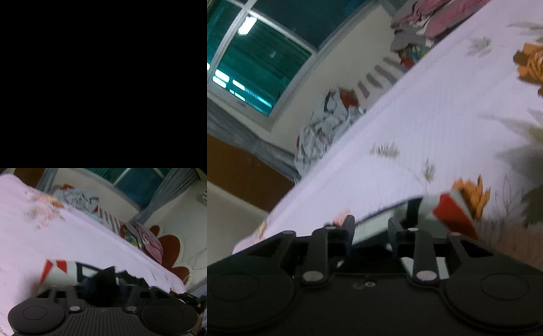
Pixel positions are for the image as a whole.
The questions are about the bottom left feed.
depth of pixel (153, 230) - 1.72 m
range to pixel (35, 194) - 0.20 m
pixel (53, 200) depth estimate - 0.25 m
